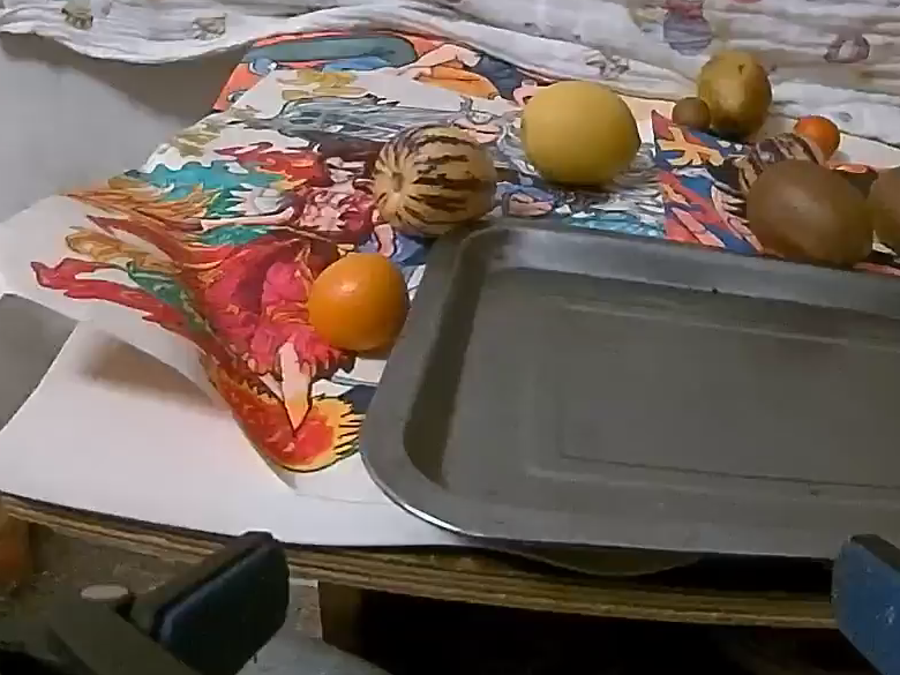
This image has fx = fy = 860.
Let me know the depth of the striped round fruit at (434, 175). (in mm)
approx. 343 mm

From the camera, how far is the tray? (in mm)
approx. 288 mm

How wide do my fingers need to spread to hold the kiwi at (805, 212)? (in mm)
approx. 61 mm

What is the true 3D distance from the tray at (587, 389) to the kiwi at (805, 212)? (in mm)
approx. 161 mm

